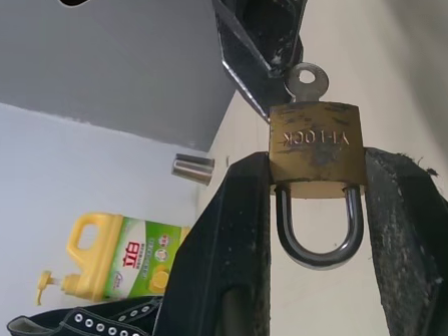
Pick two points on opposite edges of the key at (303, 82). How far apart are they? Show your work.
Actual span ≈ 1.2 cm
Endpoints: (286, 82), (328, 82)
Apparent span = 328 - 286 = 42 px
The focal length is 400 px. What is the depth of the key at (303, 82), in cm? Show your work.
Depth = focal length × actual span / apparent span = 400 × 1.2 / 42 = 11.4 cm
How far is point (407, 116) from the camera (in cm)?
21.7
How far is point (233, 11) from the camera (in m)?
0.11
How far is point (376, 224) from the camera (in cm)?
8.9
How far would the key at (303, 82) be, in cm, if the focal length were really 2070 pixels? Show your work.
Depth = focal length × actual span / apparent span = 2070 × 1.2 / 42 = 59.1 cm
